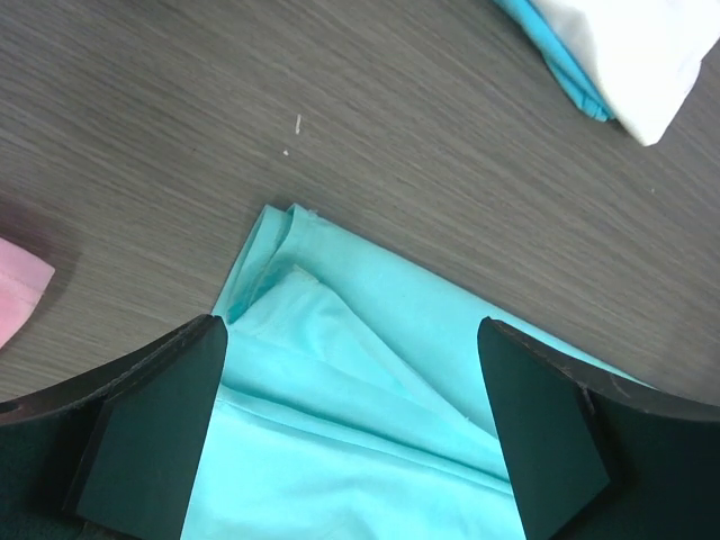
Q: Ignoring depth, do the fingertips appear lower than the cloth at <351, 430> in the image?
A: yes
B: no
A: B
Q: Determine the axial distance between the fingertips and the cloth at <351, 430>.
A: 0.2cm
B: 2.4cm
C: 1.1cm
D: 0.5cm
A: B
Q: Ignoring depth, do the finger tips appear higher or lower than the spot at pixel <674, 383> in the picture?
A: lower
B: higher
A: B
